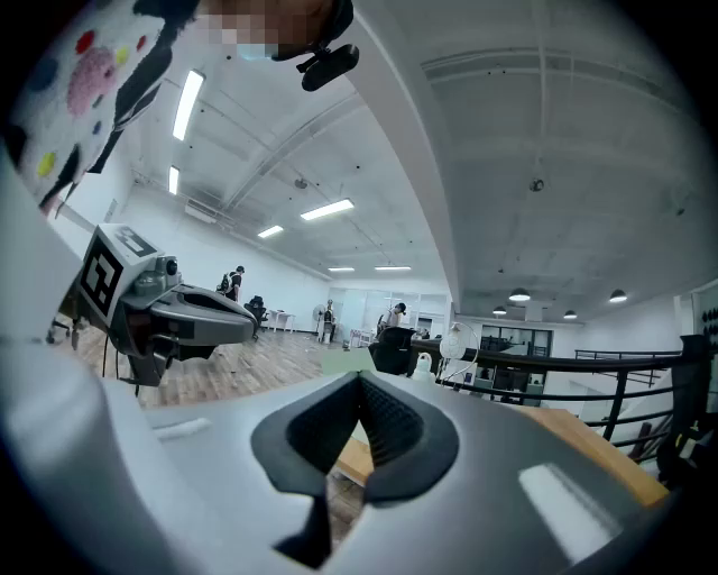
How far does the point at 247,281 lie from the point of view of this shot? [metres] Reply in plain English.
Along the camera's viewing axis, the point at 247,281 is 4.74 m out.
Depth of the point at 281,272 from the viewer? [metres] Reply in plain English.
The distance between the lens and the point at 281,272 is 5.59 m.
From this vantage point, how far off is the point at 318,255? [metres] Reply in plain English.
Seen from the camera, the point at 318,255 lies at a depth of 6.44 m.
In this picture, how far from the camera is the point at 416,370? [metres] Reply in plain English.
The point at 416,370 appears at a camera distance of 0.80 m.
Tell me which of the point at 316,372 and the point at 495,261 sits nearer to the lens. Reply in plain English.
When the point at 316,372 and the point at 495,261 are compared by distance to the camera, the closer is the point at 316,372.
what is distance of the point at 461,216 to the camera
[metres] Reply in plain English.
The point at 461,216 is at a depth of 2.81 m.
